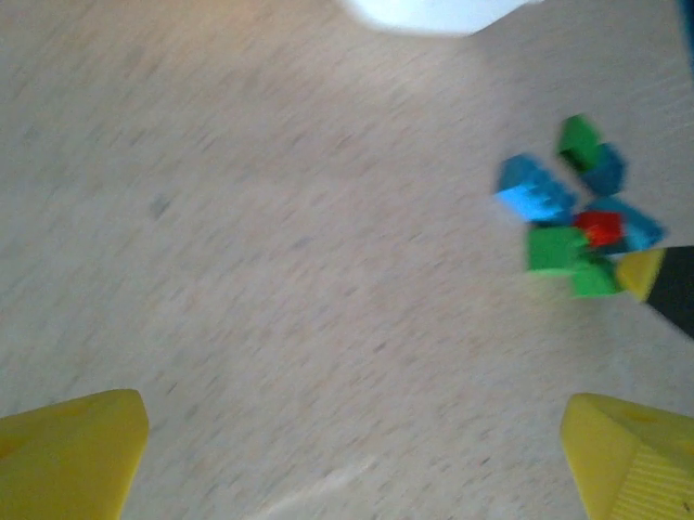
Q1. how far away is point x=210, y=436 from the camera in this shot
A1. 19.0 cm, roughly.

Q2. What is the distance between the camera and point x=201, y=148?
A2. Estimated at 20.4 cm.

Q3. Tell me how far into the scene point x=324, y=119 sits, measured from the camera.
A3. Roughly 24.1 cm from the viewpoint.

